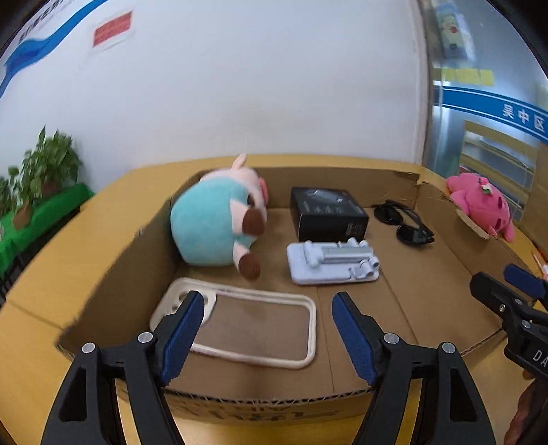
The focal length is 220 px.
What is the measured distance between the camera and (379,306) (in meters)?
0.198

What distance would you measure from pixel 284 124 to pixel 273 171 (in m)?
0.529

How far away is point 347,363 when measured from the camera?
14.6cm

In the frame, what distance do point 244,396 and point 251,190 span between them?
0.702 feet

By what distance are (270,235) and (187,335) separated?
0.782 feet

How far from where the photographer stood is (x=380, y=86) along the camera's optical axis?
71.4 centimetres

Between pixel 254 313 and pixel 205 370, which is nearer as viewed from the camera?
pixel 205 370

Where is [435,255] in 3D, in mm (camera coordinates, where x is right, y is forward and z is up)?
(258, 268, -47)

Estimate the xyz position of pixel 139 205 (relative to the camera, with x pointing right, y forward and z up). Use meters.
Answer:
(-0.321, 0.445, 0.046)

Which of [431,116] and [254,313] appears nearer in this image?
[254,313]

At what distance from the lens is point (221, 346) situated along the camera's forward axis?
161 mm

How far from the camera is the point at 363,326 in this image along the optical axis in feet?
0.251

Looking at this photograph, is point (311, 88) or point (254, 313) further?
point (311, 88)

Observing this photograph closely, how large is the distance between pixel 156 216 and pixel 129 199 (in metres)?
0.382

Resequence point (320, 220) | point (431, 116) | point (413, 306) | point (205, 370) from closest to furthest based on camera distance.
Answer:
point (205, 370), point (413, 306), point (320, 220), point (431, 116)

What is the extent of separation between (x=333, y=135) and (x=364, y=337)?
889 millimetres

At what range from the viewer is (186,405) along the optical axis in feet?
0.234

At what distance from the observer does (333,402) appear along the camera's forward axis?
6.7 cm

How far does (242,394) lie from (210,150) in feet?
2.803

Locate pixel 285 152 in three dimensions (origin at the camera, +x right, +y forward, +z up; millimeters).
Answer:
(48, 856, 289)

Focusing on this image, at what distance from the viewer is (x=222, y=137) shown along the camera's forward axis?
0.805 metres

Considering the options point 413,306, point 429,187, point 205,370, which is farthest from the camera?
point 429,187

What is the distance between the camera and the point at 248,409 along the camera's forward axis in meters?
0.067
